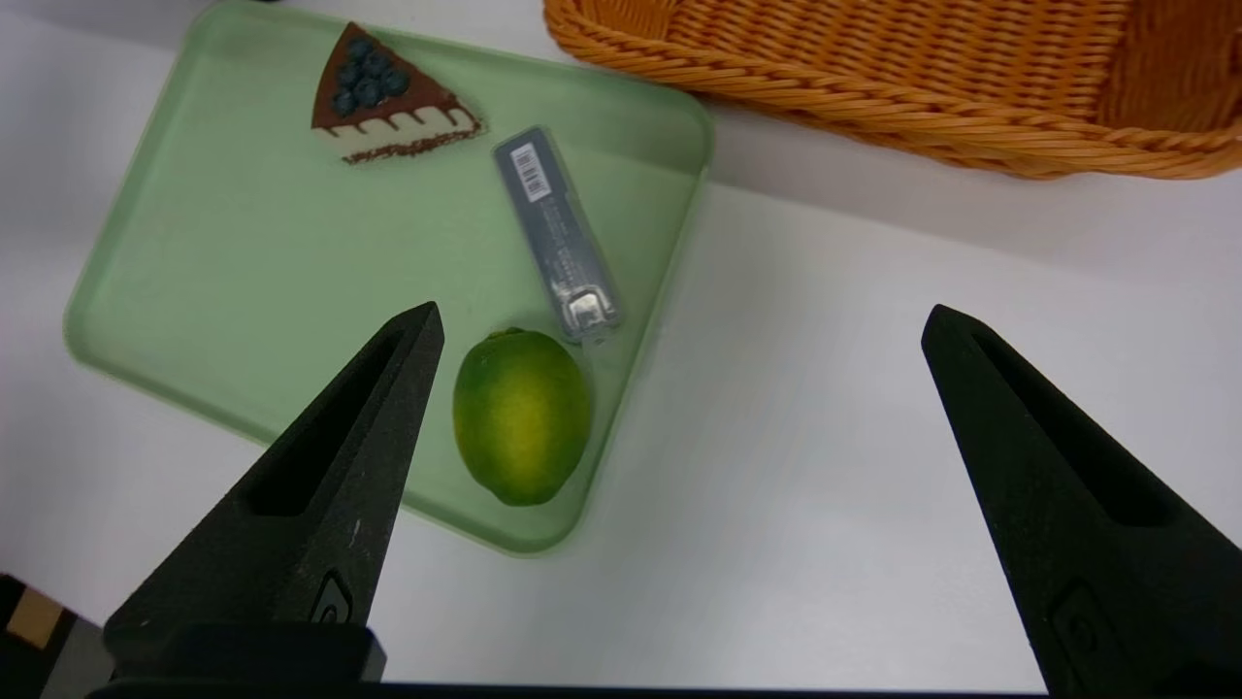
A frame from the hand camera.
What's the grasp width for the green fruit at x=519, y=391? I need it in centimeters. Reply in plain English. 6.4 centimetres, roughly.
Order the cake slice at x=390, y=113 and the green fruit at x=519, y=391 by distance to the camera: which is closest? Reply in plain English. The green fruit is the nearer one.
